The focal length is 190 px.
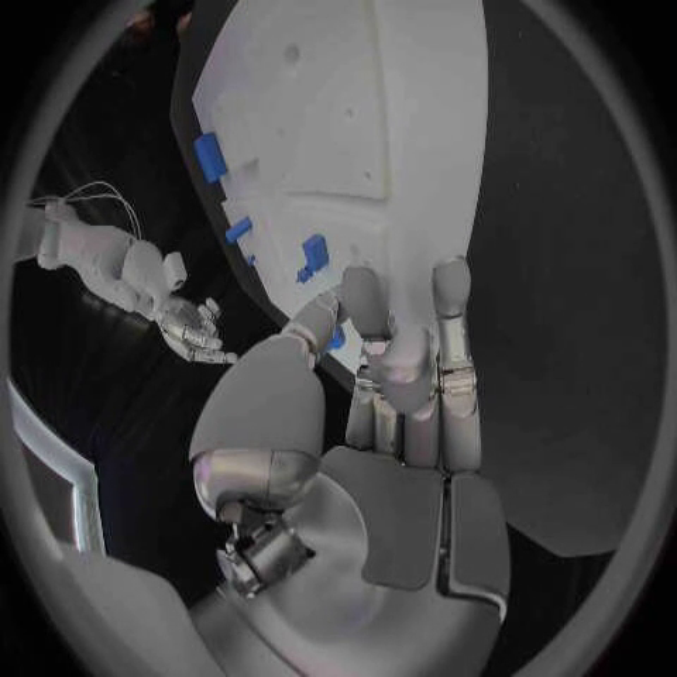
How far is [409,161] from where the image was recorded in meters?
0.085

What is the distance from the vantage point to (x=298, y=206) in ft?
0.568

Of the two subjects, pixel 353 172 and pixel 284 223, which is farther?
pixel 284 223

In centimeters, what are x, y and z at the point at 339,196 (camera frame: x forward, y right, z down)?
(13.5, -0.1, -8.9)

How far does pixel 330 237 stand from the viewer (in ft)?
0.552

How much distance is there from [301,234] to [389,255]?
110 mm

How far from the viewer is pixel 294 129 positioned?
0.109 metres

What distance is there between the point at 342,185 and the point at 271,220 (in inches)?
5.81

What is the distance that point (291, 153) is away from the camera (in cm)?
12.7

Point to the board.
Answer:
(409, 127)

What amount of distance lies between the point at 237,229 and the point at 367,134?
0.246m

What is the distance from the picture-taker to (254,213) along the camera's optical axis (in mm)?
247

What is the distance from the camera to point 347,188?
0.115m

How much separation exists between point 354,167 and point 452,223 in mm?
64

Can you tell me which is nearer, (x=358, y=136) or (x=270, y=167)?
(x=358, y=136)

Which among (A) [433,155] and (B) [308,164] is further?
(B) [308,164]

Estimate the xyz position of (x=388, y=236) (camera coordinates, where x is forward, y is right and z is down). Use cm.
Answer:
(12.6, 3.4, -5.8)

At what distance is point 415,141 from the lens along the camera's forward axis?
76 millimetres
